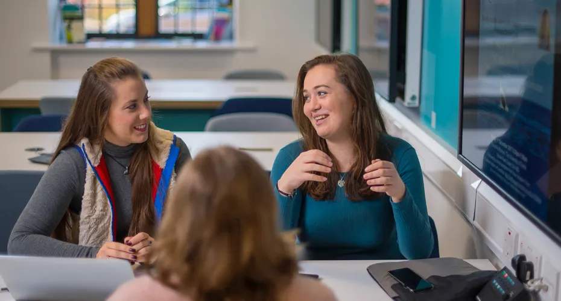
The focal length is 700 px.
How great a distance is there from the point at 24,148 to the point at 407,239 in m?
2.00

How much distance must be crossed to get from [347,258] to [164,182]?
1.99ft

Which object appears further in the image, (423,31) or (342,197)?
(423,31)

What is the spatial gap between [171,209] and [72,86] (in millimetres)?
4582

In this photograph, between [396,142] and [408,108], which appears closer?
[396,142]

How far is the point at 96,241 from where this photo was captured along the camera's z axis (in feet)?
6.88

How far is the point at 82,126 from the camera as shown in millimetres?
2133

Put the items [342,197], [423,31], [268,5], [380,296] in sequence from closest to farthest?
[380,296], [342,197], [423,31], [268,5]

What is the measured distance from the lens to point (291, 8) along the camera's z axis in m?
7.16

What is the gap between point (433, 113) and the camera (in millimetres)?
2768

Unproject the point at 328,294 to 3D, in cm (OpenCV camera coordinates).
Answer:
(8, 23, 110)

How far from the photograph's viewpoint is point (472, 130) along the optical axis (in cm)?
192

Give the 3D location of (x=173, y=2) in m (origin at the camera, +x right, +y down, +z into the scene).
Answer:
(-1.13, -1.57, 7.42)

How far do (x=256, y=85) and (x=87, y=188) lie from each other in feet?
11.5

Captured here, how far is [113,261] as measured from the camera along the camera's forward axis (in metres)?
1.46

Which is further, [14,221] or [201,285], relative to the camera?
[14,221]

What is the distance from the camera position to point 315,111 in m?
2.08

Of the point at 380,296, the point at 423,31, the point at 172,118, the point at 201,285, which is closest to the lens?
the point at 201,285

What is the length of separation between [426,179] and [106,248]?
4.44 feet

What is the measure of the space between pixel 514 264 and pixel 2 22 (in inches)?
257

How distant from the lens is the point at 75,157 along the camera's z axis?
2096mm

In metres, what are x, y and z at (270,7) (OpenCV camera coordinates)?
(-0.10, -1.45, 7.12)

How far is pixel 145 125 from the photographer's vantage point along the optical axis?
2160 millimetres
